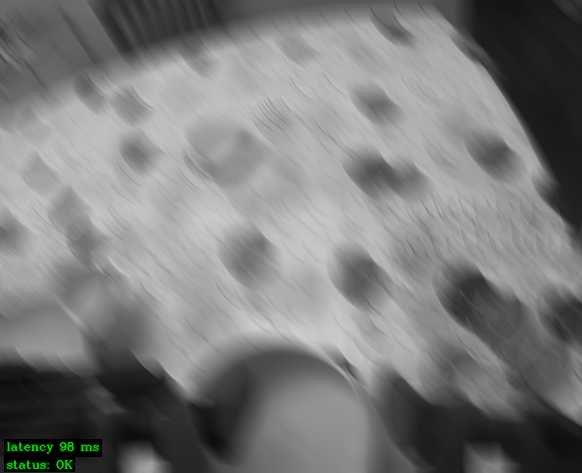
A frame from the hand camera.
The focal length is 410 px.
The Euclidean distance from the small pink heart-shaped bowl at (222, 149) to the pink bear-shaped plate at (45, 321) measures 0.264 metres.
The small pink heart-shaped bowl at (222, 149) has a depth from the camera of 0.460 metres.
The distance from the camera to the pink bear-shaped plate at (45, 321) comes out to 0.339 metres.
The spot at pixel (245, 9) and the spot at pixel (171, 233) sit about 1.064 metres from each other.
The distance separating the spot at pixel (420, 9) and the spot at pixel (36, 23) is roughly 1.272 metres.
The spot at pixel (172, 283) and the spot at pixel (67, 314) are 0.105 metres apart.
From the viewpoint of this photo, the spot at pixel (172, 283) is 0.376 metres away.
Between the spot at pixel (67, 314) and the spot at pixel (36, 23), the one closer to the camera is the spot at pixel (67, 314).
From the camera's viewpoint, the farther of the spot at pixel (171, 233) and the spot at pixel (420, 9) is the spot at pixel (420, 9).
